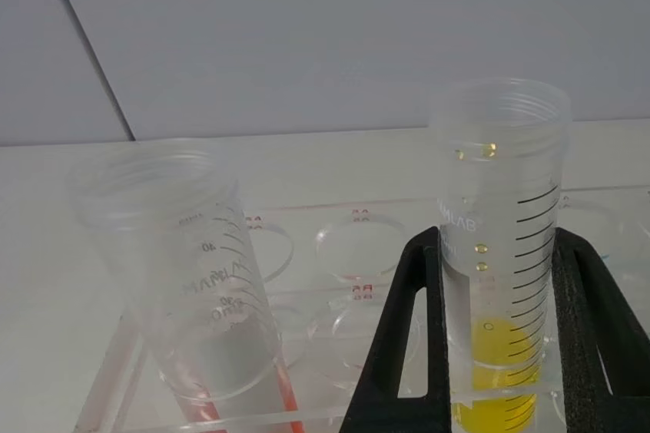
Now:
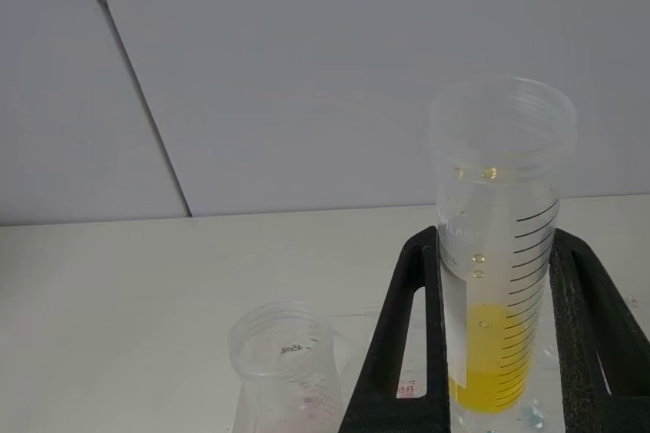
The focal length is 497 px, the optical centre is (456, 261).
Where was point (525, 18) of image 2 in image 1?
out of view
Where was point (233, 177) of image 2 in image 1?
[182, 92]
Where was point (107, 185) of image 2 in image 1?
[27, 100]
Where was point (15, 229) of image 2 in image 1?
out of view
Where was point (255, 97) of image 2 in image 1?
out of view
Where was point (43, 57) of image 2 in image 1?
out of view
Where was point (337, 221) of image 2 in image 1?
[307, 147]
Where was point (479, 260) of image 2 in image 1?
moved
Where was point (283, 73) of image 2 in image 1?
out of view
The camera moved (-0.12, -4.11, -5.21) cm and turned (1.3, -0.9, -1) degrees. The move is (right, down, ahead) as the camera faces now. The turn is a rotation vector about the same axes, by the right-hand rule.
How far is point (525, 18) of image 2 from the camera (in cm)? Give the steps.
Same point in image 1: out of view, so can't triangulate
Depth ≈ 31.9 cm
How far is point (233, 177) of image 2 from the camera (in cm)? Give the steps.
Same point in image 1: (182, 92)
Lens distortion: small
Without the rotation = (182, 92) rotated by (-1.3, 0.9, 1) degrees = (197, 101)
Shift in y = 101 − 177 = -76 px
Pixels from centre = 101 − 261 = -160 px
Depth = (focal length × move down − pixels from centre × move ahead) / shift = (497 × (-4.11) − (-160) × (-5.21)) / (-76) = (-2042.67 − 833.6) / (-76) = -2876.27 / (-76) = 37.8 cm
